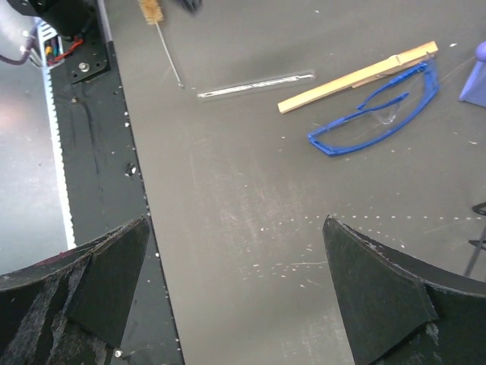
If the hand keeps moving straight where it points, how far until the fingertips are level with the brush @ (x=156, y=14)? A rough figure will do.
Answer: Approximately 38 centimetres
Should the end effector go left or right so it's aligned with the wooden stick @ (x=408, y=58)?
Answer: Right
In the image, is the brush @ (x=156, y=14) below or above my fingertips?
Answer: Above
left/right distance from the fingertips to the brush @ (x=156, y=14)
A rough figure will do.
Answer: 12 centimetres to the left
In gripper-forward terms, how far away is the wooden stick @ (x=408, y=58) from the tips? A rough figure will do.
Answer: Approximately 23 centimetres
